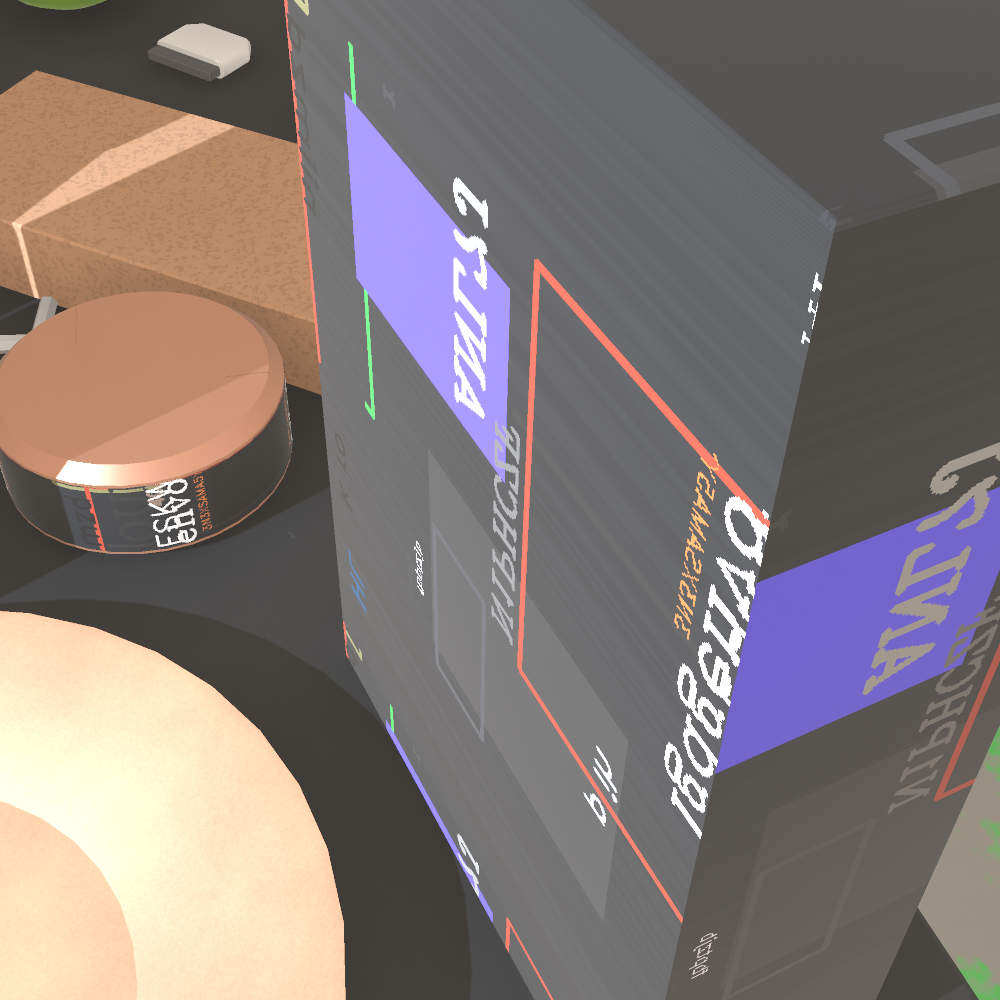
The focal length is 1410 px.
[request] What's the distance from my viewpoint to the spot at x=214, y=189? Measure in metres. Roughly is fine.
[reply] 0.48
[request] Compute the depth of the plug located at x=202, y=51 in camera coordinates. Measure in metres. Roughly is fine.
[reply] 0.59
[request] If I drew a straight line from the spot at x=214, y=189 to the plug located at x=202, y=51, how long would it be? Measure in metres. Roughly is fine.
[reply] 0.14
